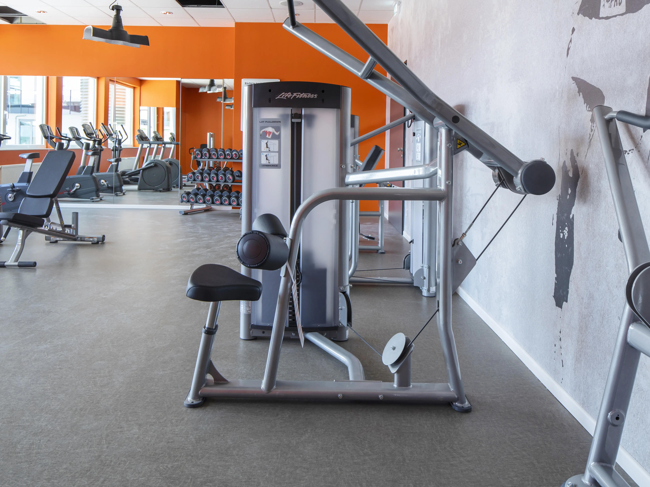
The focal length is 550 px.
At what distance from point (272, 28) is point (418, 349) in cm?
730

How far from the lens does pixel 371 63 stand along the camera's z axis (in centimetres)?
171

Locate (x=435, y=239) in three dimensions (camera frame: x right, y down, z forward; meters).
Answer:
(0.76, -0.02, 3.81)

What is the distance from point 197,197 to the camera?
8.15 m

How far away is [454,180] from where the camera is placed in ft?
13.5

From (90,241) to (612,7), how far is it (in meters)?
5.08

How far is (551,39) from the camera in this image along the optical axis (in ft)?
7.25

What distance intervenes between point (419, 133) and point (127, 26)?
22.4 ft

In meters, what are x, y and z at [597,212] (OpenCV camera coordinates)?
(0.88, -0.10, 1.81)

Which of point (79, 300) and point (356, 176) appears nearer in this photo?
point (356, 176)

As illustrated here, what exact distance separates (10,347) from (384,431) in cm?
184

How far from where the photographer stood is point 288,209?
9.03ft

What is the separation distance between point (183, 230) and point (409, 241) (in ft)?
8.93

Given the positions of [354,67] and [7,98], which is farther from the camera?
[7,98]

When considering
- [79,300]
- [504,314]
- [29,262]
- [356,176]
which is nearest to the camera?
[356,176]

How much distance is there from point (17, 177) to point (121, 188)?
1.73 meters

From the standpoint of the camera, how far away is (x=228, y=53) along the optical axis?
928 centimetres

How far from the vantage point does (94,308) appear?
3.28 metres

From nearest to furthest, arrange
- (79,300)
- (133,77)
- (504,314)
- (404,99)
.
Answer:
(404,99) < (504,314) < (79,300) < (133,77)

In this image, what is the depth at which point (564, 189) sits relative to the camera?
2086mm

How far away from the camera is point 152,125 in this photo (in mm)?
9672

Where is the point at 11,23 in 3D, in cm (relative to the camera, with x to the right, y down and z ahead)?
(-520, -366, 910)
